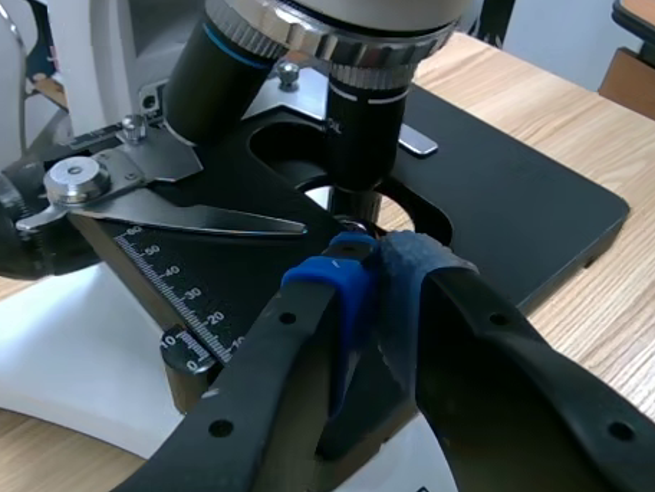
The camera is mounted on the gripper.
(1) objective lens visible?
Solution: Yep.
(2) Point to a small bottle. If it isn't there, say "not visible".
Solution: not visible
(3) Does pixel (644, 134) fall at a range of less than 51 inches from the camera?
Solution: Yep.
